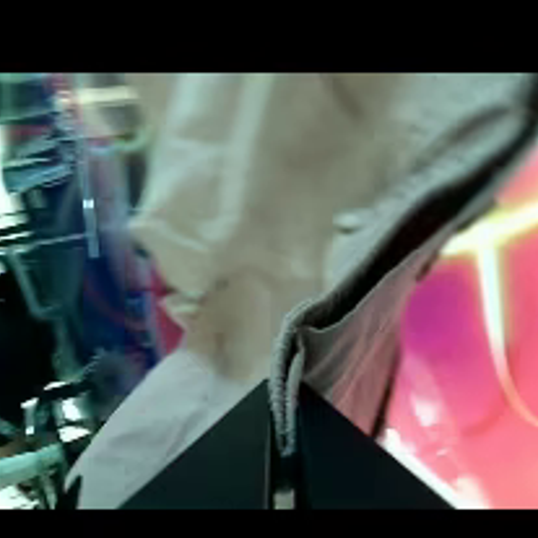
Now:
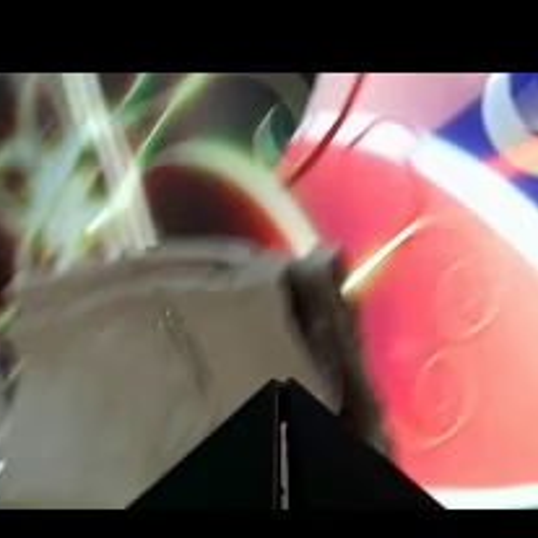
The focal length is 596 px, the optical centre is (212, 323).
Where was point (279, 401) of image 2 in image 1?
on the gripper
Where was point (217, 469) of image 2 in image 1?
on the gripper
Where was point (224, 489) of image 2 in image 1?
on the gripper
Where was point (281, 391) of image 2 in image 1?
on the gripper
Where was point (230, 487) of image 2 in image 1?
on the gripper
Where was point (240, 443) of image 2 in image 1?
on the gripper
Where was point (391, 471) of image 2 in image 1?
on the gripper
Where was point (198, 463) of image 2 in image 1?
on the gripper
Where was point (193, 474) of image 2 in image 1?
on the gripper
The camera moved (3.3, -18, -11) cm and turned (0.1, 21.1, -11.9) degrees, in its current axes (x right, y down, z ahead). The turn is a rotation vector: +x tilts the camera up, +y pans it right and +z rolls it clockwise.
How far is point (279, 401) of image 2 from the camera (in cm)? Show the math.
Match in image 1: it moves with the camera, so can't triangulate
Depth by eye ~ 14.8 cm
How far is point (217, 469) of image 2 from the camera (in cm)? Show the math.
Match in image 1: it moves with the camera, so can't triangulate
Depth by eye ~ 11.0 cm
